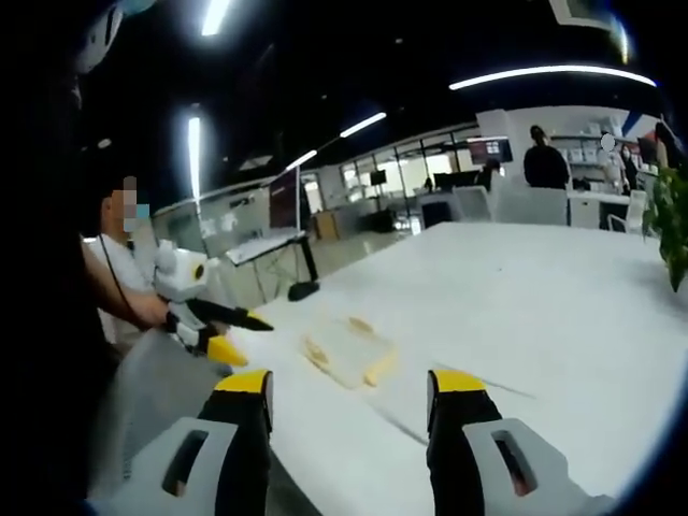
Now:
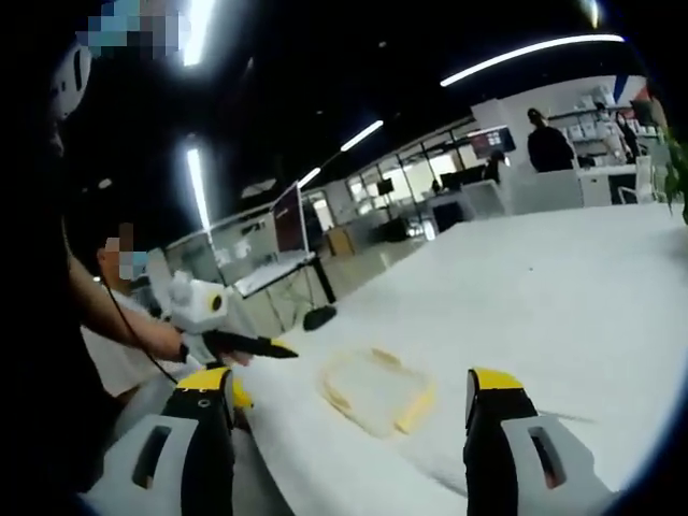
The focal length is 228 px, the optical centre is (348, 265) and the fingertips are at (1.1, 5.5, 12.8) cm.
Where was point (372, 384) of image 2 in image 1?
[347, 346]
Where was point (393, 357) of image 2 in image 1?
[368, 326]
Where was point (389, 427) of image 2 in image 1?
[359, 381]
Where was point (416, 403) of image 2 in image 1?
[383, 363]
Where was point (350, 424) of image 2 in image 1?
[325, 376]
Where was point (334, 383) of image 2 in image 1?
[315, 341]
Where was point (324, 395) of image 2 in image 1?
[303, 352]
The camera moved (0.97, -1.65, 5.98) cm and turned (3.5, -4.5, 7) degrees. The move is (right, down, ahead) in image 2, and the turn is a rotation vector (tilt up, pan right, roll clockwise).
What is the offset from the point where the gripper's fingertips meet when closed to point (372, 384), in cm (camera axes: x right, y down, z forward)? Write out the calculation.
Same point in image 1: (347, 346)
Lens distortion: too large to triangulate
Depth ≈ 30.1 cm
Right of the camera ≈ 3.6 cm
Down from the camera ≈ 17.5 cm
Offset = (right, down, depth) − fingertips = (3.6, 17.5, 30.1) − (1.1, 5.5, 12.8) = (2.5, 12.0, 17.3) cm
Between the fingers? no
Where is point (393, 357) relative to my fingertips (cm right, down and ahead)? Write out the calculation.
Same point in image 1: (368, 326)
Lens distortion: too large to triangulate
Depth ≈ 30.2 cm
Right of the camera ≈ 6.5 cm
Down from the camera ≈ 13.2 cm
Offset = (right, down, depth) − fingertips = (6.5, 13.2, 30.2) − (1.1, 5.5, 12.8) = (5.4, 7.7, 17.4) cm
Between the fingers? no
